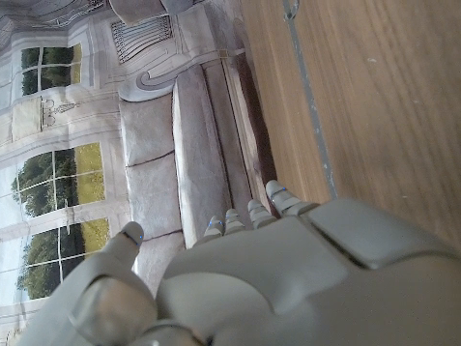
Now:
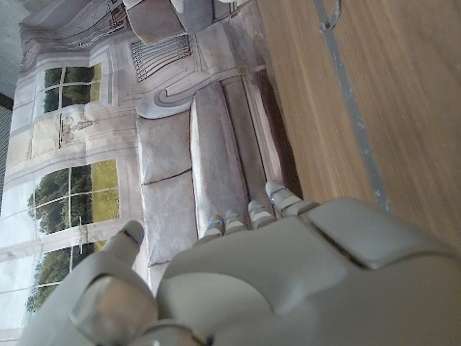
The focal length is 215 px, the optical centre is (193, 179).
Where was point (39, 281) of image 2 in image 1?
[28, 262]
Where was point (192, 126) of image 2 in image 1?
[174, 109]
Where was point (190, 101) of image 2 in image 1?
[172, 85]
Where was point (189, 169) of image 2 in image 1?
[172, 151]
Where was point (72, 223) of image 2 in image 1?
[58, 205]
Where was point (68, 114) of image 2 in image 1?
[48, 97]
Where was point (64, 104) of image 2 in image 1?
[43, 87]
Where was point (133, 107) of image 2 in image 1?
[116, 90]
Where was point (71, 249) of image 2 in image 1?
[58, 230]
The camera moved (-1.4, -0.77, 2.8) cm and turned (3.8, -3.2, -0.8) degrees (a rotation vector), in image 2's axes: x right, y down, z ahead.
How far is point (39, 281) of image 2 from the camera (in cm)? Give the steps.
Same point in image 1: (28, 262)
Lens distortion: small, but non-square pixels can throw off triangulation
Depth by eye ~ 53.7 cm
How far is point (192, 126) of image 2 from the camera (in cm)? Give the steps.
Same point in image 1: (174, 109)
Lens distortion: small, but non-square pixels can throw off triangulation
Depth by eye ~ 56.1 cm
